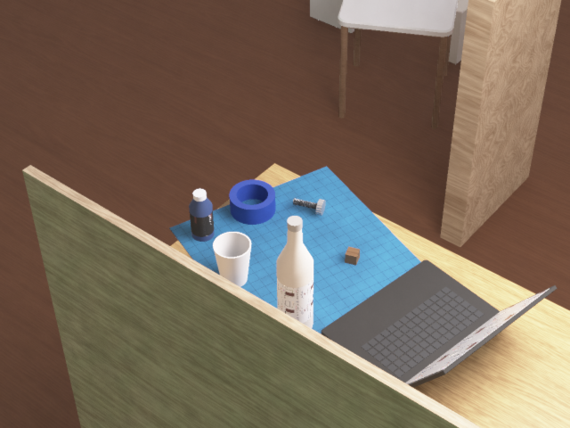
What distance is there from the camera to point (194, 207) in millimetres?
2431

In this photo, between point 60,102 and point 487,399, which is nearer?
point 487,399

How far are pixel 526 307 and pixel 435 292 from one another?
0.982ft

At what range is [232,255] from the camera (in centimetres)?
239.3

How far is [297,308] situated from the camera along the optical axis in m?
2.206

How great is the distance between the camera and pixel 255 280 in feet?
7.853

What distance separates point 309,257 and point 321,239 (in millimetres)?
340

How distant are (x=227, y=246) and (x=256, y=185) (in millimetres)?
248

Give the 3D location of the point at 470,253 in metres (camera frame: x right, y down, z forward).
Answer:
(0.654, 0.140, 3.734)

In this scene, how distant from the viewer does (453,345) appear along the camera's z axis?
222.8 cm

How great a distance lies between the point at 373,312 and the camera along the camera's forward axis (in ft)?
7.548

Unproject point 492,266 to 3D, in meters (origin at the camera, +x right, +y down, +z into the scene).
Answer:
(0.720, 0.181, 3.687)

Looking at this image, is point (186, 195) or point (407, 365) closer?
point (407, 365)

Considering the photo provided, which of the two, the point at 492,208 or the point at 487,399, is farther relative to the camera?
the point at 492,208

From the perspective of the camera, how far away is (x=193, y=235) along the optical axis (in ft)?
8.170

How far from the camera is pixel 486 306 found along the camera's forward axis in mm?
2311

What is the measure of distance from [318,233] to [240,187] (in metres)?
0.223
